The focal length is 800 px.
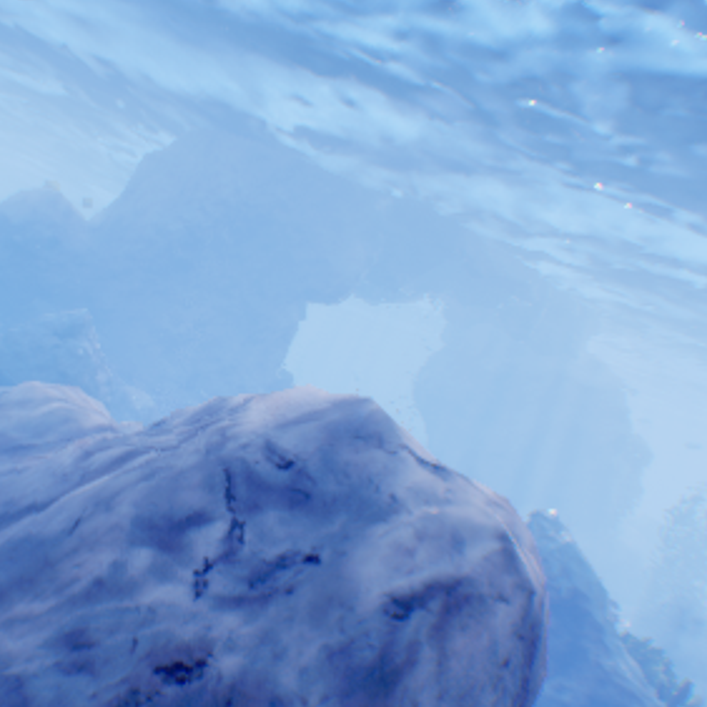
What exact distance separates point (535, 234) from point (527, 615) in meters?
25.6

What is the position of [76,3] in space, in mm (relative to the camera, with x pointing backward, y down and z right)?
(-19896, -9212, -7309)

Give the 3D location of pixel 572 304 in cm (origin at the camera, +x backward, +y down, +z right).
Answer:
(-3827, -223, 924)

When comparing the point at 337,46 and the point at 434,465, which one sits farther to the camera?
the point at 337,46

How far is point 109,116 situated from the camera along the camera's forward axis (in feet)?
104

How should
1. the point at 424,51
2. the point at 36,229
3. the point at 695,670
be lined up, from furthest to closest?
1. the point at 695,670
2. the point at 36,229
3. the point at 424,51

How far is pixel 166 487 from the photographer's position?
5.64m

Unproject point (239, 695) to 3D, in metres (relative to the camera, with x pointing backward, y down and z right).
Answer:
(-4.20, 1.79, -0.63)

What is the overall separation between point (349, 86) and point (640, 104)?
6805 millimetres

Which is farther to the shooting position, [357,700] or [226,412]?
[226,412]

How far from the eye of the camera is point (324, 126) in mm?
24225

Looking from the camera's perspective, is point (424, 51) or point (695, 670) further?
point (695, 670)

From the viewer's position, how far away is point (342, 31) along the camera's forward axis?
17.1 meters

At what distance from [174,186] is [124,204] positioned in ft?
6.12

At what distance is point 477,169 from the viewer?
78.6ft

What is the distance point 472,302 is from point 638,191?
14.0m

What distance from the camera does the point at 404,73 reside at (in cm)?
1849

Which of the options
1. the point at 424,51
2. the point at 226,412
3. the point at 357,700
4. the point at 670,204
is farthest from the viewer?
the point at 670,204

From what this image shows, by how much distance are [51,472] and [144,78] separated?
20.9 m

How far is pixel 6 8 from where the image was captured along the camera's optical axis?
21.9 m

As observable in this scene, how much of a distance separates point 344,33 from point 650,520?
38.2 m

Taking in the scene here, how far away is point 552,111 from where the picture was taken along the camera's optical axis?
18.3 m

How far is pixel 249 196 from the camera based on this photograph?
28.2m
